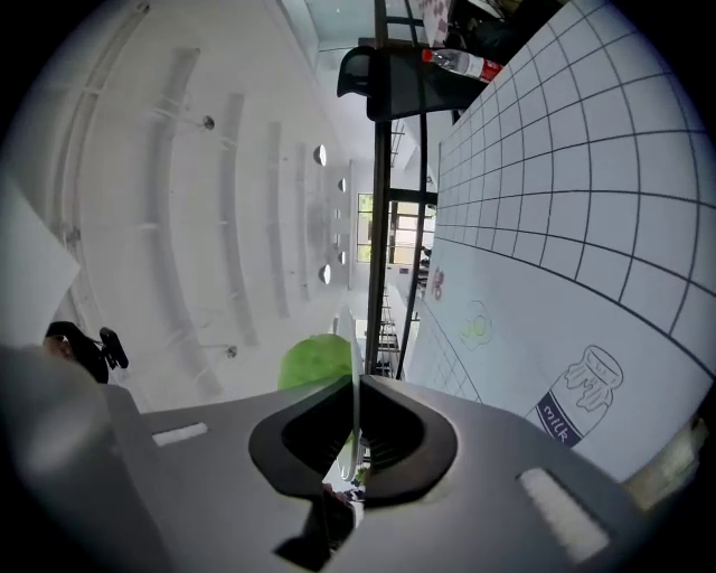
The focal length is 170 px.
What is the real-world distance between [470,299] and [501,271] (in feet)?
0.429

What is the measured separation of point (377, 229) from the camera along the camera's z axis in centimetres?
77.9

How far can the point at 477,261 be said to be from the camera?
37.6cm

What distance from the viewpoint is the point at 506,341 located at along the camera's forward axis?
0.838ft

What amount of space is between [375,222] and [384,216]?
51 millimetres

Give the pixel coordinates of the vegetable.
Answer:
(314, 362)

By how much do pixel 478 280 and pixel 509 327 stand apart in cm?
15.1

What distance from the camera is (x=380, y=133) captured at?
0.625m

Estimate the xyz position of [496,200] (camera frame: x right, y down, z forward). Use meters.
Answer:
(0.306, -0.197, 0.289)

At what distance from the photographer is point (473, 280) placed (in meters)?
0.389

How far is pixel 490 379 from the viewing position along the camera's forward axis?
0.278m

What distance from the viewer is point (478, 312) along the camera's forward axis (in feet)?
1.182

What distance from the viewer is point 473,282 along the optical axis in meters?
0.389

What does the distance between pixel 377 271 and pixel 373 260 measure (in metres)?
0.061

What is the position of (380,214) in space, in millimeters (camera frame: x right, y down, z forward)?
(104, -353, 753)
